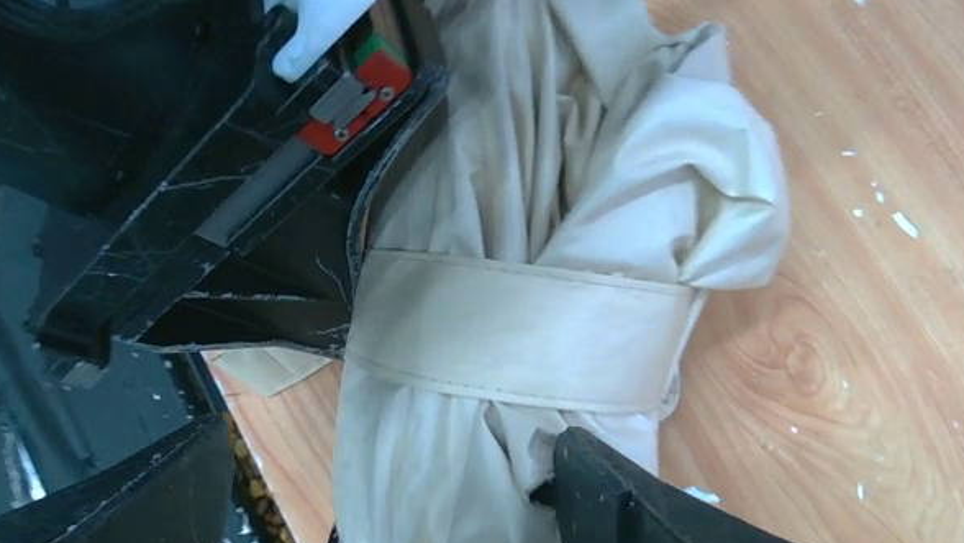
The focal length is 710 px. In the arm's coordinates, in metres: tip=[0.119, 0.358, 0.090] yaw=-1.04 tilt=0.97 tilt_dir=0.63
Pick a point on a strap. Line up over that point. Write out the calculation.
Strap: pixel (474, 328)
Where the gripper would land: (399, 433)
Offset right in the image ≈ 0.018 m
Offset up in the image ≈ 0.023 m
Image right, in the arm's axes = (cos(yaw), sin(yaw)) = (cos(-1.04), sin(-1.04)) = (0.506, -0.862)
Image up, in the arm's axes = (-sin(yaw), cos(yaw)) = (0.862, 0.506)
Move = offset right * image right + offset up * image up = 0.018 * (0.506, -0.862) + 0.023 * (0.862, 0.506) = (0.029, -0.004) m
Target = tip + move = (0.119, 0.358) + (0.029, -0.004) = (0.148, 0.354) m
Distance to move = sqrt(0.029^2 + (-0.004)^2) = 0.029 m
Lined up before the move (within 0.02 m)? 0.029 >= 0.02, so no
